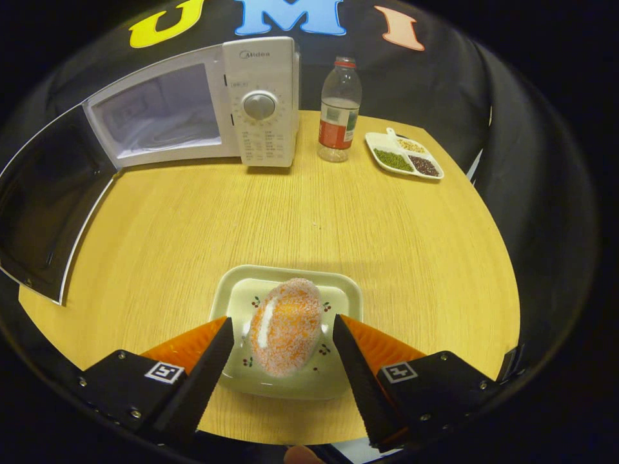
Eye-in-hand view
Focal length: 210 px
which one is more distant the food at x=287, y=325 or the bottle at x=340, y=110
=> the bottle
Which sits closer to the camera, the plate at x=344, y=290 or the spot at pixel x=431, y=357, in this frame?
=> the spot at pixel x=431, y=357
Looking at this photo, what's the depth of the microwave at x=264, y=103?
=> 0.202 m
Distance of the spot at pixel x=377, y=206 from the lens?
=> 0.287 m
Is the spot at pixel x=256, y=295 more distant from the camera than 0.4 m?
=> no
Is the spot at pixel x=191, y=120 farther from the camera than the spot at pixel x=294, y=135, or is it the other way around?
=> the spot at pixel x=191, y=120
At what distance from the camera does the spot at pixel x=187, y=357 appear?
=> 0.075 m
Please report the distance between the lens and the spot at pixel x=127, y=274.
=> 0.193 m
